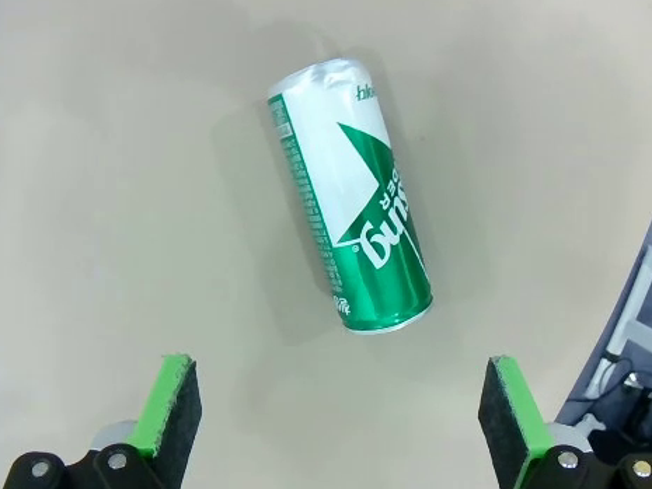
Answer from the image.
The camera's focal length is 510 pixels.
The extra depth of the surface at (578, 350) over the surface at (39, 234) is 6.4 cm.
Relative to the camera, the green can at (352, 215) sits at a depth of 23.5 cm.
The z-distance from the camera to the surface at (484, 189) is 29.7 cm.
The distance between the lens and the surface at (264, 231) is 28.4 cm.
The camera depth at the surface at (138, 287) is 28.0 cm.
The surface at (446, 279) appears at a camera distance of 30.4 cm.
The distance separating the surface at (578, 350) and the green can at (352, 215) is roughly 21.4 cm.
Relative to the camera, the surface at (255, 447) sits at a depth of 30.9 cm.
